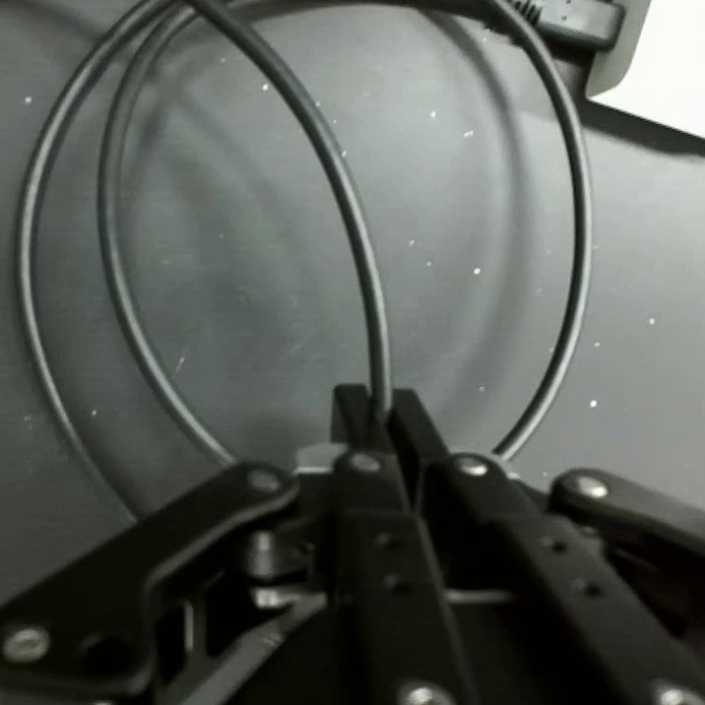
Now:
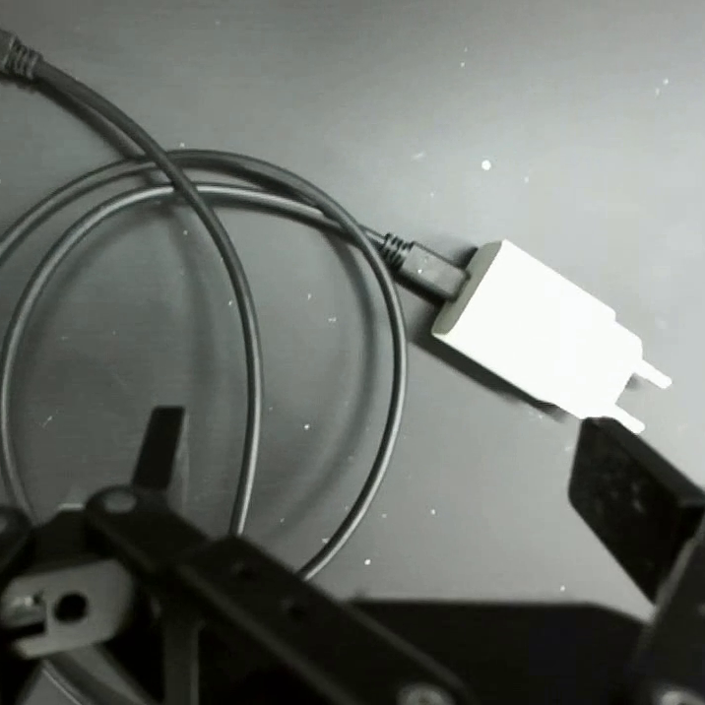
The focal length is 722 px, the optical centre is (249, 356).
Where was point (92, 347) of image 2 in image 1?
[200, 261]
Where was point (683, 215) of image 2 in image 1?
out of view
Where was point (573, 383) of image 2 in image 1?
out of view
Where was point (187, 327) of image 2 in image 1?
[302, 200]
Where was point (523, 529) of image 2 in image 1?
out of view
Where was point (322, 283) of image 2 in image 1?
[442, 93]
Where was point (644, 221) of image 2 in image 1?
out of view
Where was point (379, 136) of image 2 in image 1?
out of view
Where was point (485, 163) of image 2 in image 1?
out of view
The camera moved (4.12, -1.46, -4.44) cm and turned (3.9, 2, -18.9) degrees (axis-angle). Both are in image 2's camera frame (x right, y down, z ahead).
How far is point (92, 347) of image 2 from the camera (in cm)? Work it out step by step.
Same point in image 1: (200, 261)
Lens distortion: small
Corrected for the turn = (200, 261) rotated by (-3.9, -2, 18.9) degrees = (201, 295)
Disparity in x = 201 - 92 = 109 px
Pixels from centre = 201 - 249 = -48 px
Depth = (focal length · move right - pixels from centre · move ahead) / disparity = (722 · 4.12 - (-48) · (-4.44)) / 109 = (2974.64 - 213.12) / 109 = 2761.52 / 109 = 25.3 cm
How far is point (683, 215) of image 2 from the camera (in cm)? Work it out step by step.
Same point in image 1: out of view, so can't triangulate
Estimated depth ≈ 27.2 cm
